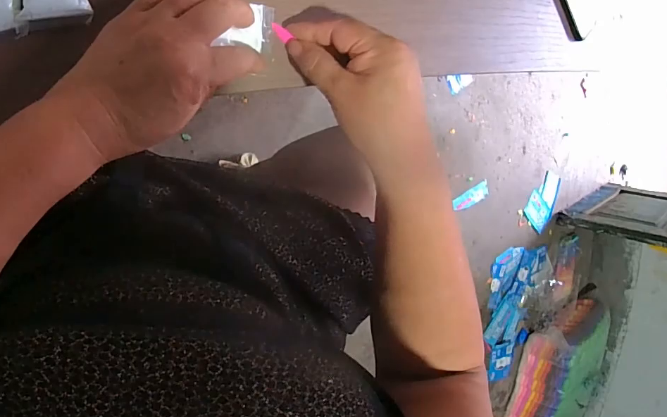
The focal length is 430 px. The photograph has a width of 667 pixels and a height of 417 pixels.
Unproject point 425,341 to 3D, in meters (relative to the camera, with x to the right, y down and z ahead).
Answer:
(0.075, 0.103, 0.325)

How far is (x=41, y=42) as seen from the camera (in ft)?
0.74

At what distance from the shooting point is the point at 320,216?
48.9 centimetres

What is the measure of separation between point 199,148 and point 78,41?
0.70 metres

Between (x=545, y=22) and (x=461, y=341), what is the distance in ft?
1.34

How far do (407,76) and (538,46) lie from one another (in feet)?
1.03

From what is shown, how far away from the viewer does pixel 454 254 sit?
32.1 centimetres

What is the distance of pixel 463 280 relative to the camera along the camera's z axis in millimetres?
326

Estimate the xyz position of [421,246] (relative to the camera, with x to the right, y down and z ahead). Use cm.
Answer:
(6.4, 2.8, 31.1)

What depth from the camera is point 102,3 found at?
9.51 inches

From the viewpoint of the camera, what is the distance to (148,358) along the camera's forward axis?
7.32 inches

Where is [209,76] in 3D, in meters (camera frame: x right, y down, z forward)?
(-0.071, -0.078, 0.239)

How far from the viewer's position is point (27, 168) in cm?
19.7

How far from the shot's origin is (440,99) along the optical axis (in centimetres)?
123.4

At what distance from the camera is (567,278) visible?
62.24 inches
